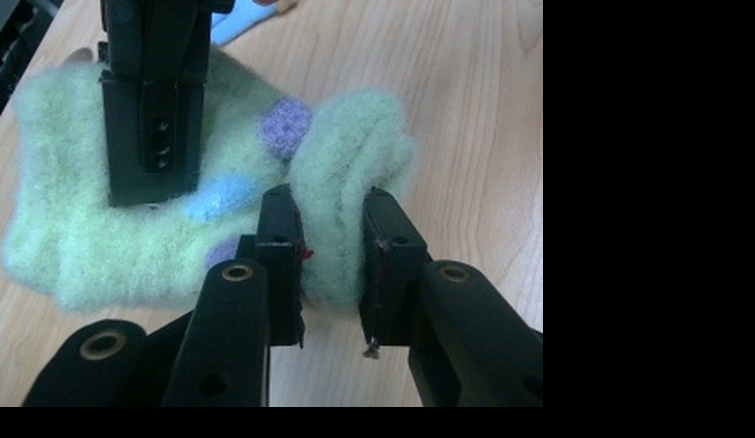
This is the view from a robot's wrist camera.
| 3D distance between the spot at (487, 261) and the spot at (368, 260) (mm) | 111 |
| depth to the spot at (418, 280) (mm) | 73 |
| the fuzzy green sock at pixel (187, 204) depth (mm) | 93 |
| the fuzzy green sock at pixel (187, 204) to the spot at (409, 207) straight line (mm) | 132 |
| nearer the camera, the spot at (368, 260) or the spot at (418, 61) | spot at (368, 260) |
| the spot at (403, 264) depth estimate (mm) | 73 |
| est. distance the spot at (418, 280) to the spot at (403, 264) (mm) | 5 |
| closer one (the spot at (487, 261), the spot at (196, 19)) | spot at (196, 19) |
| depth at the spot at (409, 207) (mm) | 187 |
